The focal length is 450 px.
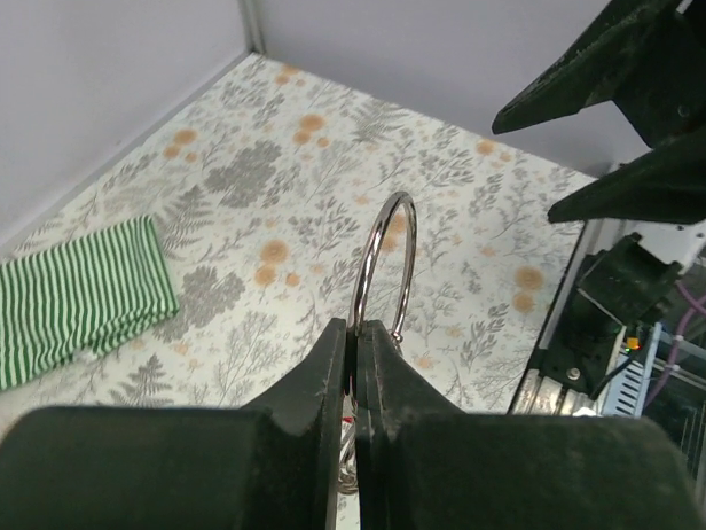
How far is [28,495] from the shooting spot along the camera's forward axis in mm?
30

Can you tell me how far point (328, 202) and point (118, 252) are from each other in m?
0.308

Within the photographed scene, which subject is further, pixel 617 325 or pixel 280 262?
pixel 280 262

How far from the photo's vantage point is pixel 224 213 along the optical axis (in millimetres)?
680

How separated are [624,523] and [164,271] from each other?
2.102 ft

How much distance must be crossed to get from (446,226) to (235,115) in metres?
0.435

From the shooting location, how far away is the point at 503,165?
2.388 feet

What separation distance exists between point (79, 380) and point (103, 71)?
46.9 cm

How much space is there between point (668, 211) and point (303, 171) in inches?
22.94

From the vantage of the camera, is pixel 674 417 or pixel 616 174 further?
pixel 674 417

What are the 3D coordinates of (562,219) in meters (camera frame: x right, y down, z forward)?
(0.094, -0.020, 0.198)

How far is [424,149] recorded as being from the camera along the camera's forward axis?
0.751 metres

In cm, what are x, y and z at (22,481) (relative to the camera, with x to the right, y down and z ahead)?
(-2.3, 1.5, 3.0)

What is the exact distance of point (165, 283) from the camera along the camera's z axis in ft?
1.945

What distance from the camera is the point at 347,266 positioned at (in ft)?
2.045

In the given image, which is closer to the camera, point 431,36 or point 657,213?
point 657,213

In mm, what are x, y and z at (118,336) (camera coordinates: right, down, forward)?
(-292, 90, 556)

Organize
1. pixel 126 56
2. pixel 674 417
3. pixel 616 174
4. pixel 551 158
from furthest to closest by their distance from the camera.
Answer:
pixel 551 158 > pixel 126 56 > pixel 674 417 > pixel 616 174

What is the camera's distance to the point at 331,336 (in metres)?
0.121

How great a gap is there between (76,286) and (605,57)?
639mm

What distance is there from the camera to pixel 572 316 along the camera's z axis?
1.789 ft

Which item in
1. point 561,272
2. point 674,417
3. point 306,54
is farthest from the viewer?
point 306,54

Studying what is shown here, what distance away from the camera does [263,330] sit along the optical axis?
571 millimetres
